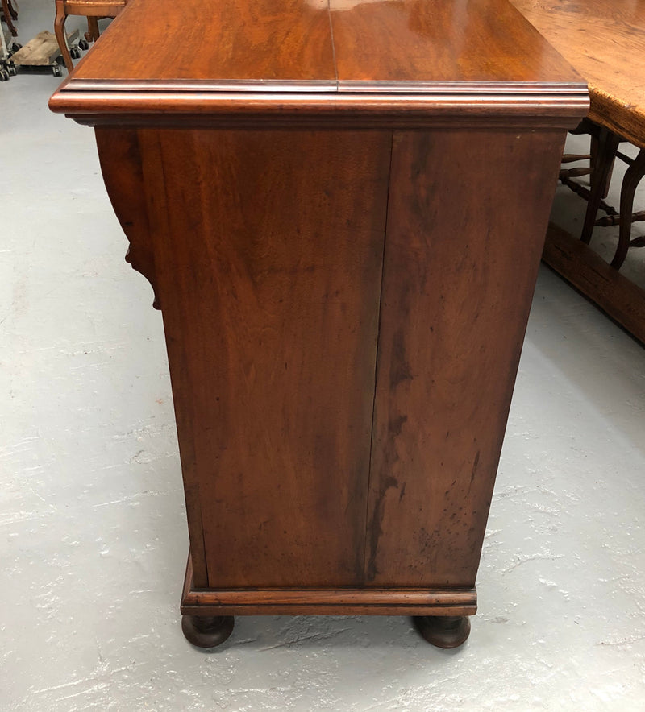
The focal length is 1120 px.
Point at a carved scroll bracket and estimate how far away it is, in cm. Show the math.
Position in the image: (128, 196)
Opposite edges: (110, 127), (156, 308)
Size in pixels = sqrt((156 - 110)**2 + (308 - 127)**2) = 187 px
Physical size ~ 22.8 cm
Depth = focal length * physical size / size in pixels = 1120 * 22.8 / 187 = 136.6 cm
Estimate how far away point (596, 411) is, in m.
2.379
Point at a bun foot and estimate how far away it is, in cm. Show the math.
Position in the image: (443, 629)
Opposite edges: (414, 625), (469, 633)
Size in pixels = sqrt((469 - 414)**2 + (633 - 625)**2) = 56 px
Physical size ~ 9.0 cm
Depth = focal length * physical size / size in pixels = 1120 * 9.0 / 56 = 180.0 cm
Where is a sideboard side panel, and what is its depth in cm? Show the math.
Position in the image: (452, 342)
Opposite edges: (414, 584), (481, 133)
Size in pixels = sqrt((481 - 414)**2 + (584 - 133)**2) = 456 px
Physical size ~ 60.8 cm
Depth = focal length * physical size / size in pixels = 1120 * 60.8 / 456 = 149.3 cm
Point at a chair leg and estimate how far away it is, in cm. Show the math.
Position in the image: (599, 178)
Opposite edges: (584, 242), (610, 131)
Size in pixels = sqrt((610 - 584)**2 + (242 - 131)**2) = 114 px
Physical size ~ 29.3 cm
Depth = focal length * physical size / size in pixels = 1120 * 29.3 / 114 = 287.9 cm
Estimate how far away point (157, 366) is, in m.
2.474
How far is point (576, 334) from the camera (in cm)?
267.4
